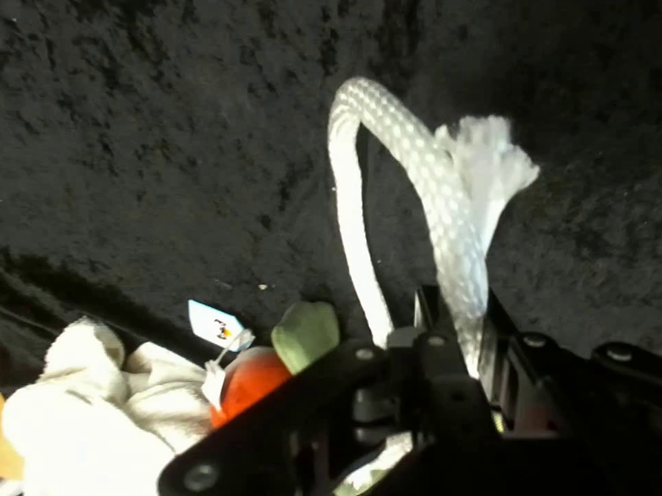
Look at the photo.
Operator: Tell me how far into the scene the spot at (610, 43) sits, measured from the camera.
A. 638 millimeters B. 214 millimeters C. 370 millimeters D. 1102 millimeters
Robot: B
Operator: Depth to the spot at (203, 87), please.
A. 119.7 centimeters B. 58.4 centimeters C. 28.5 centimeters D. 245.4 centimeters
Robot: C
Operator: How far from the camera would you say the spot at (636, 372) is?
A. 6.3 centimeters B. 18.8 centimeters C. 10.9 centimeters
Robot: C
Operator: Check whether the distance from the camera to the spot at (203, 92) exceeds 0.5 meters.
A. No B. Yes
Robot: A
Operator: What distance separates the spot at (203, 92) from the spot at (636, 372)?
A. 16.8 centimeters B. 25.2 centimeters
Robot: B
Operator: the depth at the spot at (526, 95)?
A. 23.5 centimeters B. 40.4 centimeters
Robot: A
